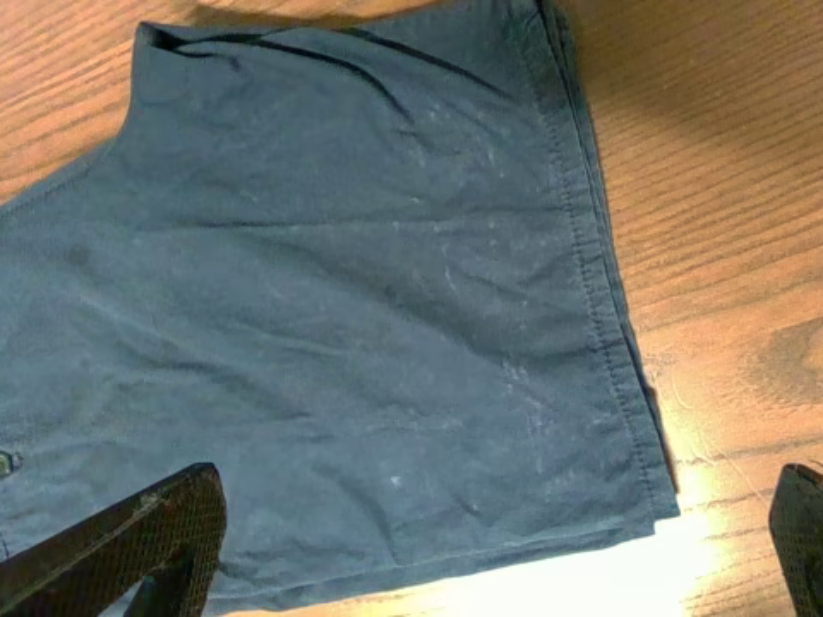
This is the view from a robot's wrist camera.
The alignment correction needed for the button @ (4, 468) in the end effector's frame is 33 centimeters left and 18 centimeters down.
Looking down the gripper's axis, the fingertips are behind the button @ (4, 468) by 21 centimeters.
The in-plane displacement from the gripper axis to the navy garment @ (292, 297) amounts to 11 centimeters left and 5 centimeters down.
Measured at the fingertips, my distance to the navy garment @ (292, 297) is 25 centimeters.
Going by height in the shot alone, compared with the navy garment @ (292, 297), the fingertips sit lower.
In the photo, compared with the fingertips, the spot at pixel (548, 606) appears lower.
